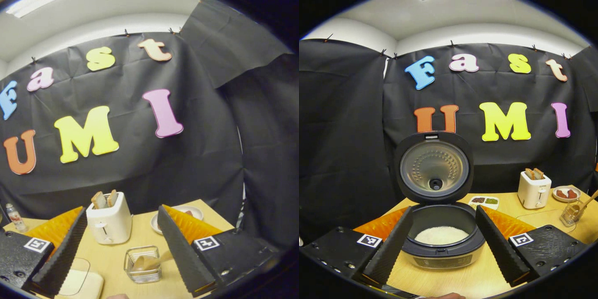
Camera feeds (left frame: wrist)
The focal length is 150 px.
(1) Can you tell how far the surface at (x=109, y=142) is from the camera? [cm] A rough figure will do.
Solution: 75 cm
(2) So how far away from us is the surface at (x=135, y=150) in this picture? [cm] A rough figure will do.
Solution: 76 cm
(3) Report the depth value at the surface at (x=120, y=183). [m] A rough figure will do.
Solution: 0.74 m
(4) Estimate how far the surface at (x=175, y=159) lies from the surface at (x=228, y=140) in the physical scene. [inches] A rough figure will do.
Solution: 15 in
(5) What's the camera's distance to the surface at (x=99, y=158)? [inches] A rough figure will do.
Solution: 29 in
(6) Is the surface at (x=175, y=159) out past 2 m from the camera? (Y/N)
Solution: N
